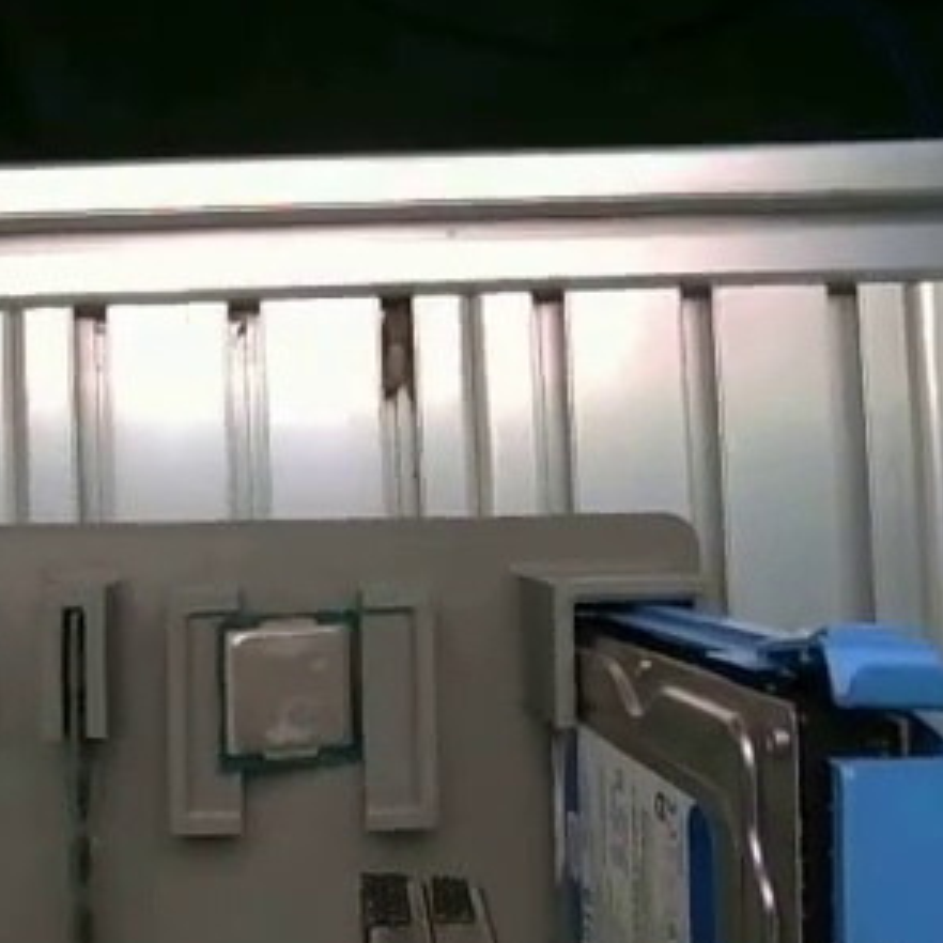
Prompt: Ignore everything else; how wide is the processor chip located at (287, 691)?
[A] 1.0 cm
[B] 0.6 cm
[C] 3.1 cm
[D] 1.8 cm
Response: C

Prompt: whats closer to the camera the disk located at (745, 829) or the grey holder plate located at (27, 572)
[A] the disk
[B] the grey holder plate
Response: A

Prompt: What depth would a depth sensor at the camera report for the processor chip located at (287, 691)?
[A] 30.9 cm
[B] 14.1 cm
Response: A

